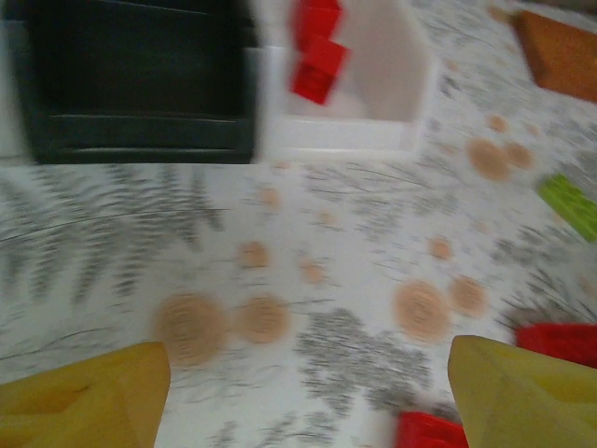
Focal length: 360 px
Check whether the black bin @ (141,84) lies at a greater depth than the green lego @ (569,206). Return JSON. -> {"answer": false}
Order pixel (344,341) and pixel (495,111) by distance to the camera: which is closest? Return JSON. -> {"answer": "pixel (344,341)"}
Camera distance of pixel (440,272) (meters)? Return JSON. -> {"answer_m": 0.260}
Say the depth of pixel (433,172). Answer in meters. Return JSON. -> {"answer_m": 0.303}
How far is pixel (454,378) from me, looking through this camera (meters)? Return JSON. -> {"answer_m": 0.091}
